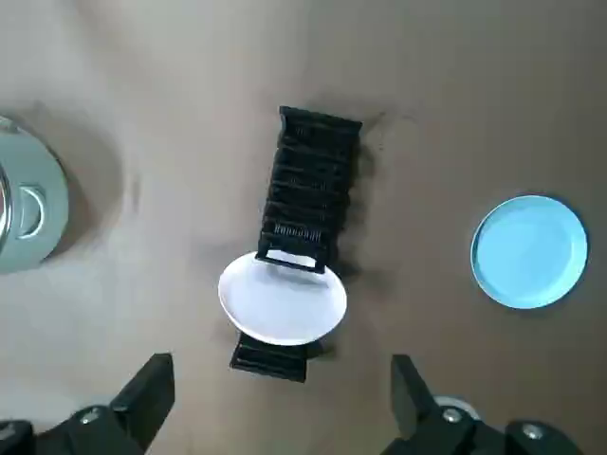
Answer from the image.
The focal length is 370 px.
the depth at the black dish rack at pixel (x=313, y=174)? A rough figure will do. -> about 568 mm
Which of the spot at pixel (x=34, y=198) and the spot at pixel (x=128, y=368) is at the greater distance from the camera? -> the spot at pixel (x=128, y=368)
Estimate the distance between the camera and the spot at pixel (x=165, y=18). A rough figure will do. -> about 579 mm
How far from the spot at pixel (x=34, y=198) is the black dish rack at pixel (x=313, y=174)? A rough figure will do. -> about 396 mm
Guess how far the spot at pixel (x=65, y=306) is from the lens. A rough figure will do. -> about 636 mm
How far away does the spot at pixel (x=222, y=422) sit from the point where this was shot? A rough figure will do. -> about 651 mm
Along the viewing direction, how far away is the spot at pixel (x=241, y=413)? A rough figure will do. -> about 648 mm
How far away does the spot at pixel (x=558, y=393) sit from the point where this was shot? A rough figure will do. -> about 625 mm
